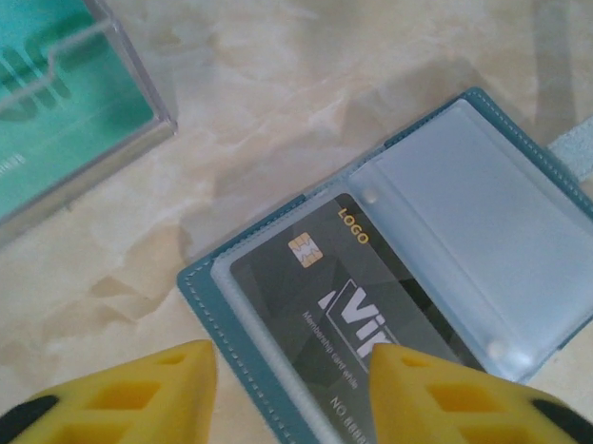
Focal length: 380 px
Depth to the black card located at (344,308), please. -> 12.9 cm, roughly.
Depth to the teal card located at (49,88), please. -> 12.1 cm, roughly.
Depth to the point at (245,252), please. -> 13.4 cm, roughly.
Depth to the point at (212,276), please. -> 13.1 cm, roughly.
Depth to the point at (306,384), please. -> 12.0 cm, roughly.
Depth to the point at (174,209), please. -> 14.6 cm, roughly.
